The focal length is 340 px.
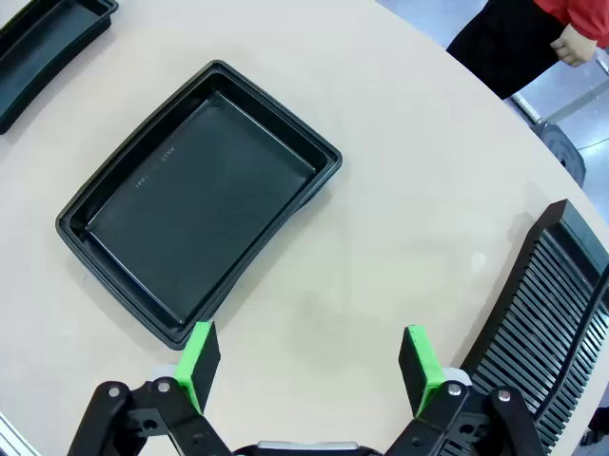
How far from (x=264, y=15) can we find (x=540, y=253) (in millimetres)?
370

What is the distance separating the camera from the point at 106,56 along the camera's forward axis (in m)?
0.266

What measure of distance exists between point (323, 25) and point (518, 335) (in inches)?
14.34

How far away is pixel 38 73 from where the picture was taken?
0.226 metres

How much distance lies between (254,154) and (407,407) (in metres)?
0.253

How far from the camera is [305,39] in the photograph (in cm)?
29.9

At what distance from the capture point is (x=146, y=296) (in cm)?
23.4

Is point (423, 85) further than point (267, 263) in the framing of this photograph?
Yes

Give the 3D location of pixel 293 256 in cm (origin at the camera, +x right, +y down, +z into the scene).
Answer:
(-0.7, 1.5, 26.6)

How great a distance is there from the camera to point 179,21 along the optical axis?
11.13 inches

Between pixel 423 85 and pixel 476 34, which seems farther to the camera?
pixel 476 34

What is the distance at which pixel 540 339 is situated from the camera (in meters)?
0.271

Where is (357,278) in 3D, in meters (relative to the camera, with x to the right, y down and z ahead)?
(0.044, 0.033, 0.271)

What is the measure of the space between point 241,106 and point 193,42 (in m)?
0.095

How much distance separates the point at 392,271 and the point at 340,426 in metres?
0.138

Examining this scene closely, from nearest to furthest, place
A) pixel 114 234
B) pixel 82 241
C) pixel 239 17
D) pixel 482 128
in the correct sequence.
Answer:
1. pixel 82 241
2. pixel 114 234
3. pixel 239 17
4. pixel 482 128

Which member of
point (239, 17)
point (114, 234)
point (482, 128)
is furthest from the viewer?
point (482, 128)

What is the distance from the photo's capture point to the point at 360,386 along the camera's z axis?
25.8 centimetres

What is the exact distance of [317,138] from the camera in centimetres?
25.2

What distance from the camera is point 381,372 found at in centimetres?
26.2

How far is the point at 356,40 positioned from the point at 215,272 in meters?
0.268

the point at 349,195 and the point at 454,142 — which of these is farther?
the point at 454,142

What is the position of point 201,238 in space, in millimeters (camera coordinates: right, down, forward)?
(-79, 1, 256)
